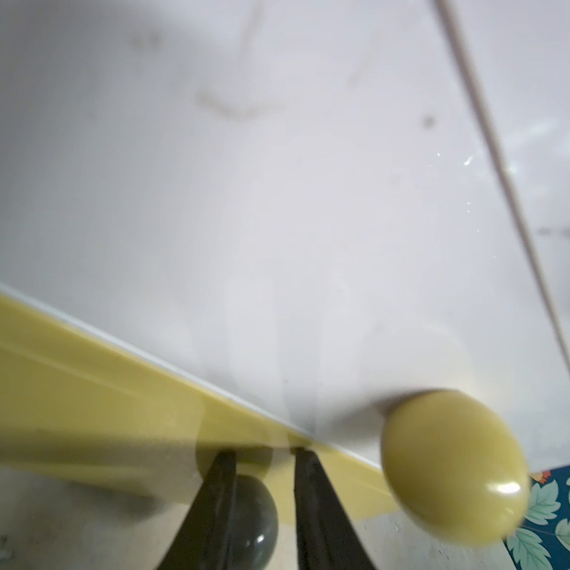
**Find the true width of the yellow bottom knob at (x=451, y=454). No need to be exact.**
I'd estimate 26 millimeters.

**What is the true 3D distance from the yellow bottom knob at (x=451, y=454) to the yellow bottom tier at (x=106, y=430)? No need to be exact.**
Looks like 72 millimeters.

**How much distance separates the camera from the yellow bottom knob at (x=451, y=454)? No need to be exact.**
It's about 61 millimeters away.

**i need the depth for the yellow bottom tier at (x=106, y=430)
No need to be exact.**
Depth: 71 millimeters.

